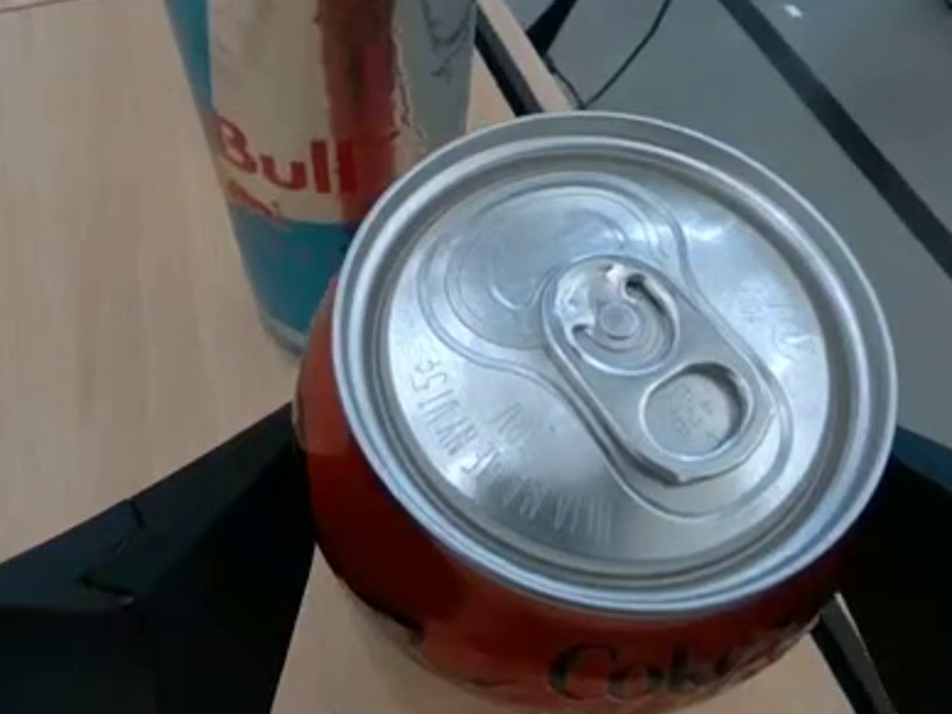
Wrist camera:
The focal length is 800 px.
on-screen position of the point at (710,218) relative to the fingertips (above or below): Above
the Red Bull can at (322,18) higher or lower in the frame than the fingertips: Higher
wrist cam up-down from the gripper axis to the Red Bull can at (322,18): Up by 53 millimeters
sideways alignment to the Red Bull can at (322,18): Left by 36 millimeters
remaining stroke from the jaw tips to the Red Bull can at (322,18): 24 millimeters
